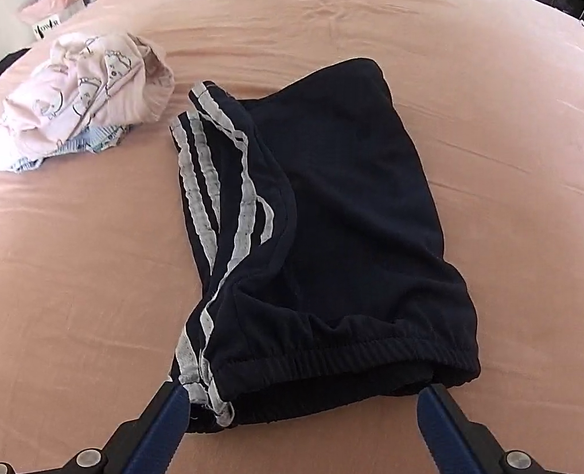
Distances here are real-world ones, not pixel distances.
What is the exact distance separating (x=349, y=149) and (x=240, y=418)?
0.180 m

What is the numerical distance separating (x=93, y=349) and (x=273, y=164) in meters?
0.153

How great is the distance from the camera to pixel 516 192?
0.240 metres

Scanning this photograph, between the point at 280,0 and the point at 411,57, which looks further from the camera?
the point at 280,0

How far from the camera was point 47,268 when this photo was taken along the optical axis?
0.215 meters

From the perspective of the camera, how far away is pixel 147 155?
0.274 meters

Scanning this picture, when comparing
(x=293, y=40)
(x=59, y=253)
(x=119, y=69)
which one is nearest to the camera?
(x=59, y=253)

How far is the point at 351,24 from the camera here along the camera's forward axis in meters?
0.433

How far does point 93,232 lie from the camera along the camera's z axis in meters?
0.230

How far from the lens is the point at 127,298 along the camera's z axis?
19.8 cm

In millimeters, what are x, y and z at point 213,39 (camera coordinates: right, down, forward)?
(-105, -269, 415)

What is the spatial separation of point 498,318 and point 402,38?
39.1 centimetres

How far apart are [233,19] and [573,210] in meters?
0.503

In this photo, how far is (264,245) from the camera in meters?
0.172

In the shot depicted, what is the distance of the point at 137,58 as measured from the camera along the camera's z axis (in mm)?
268

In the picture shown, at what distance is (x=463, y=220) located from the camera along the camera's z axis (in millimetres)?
224

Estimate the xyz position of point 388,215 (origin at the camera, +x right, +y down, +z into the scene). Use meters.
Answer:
(0.056, -0.013, 0.203)

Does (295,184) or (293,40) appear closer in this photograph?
(295,184)

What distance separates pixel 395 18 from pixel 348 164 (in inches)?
15.51

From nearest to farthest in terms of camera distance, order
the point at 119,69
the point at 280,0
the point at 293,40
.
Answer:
the point at 119,69, the point at 293,40, the point at 280,0

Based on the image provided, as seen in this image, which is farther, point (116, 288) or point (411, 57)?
point (411, 57)

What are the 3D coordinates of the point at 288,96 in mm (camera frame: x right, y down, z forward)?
(-3, -113, 266)

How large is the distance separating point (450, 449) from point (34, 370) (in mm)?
232
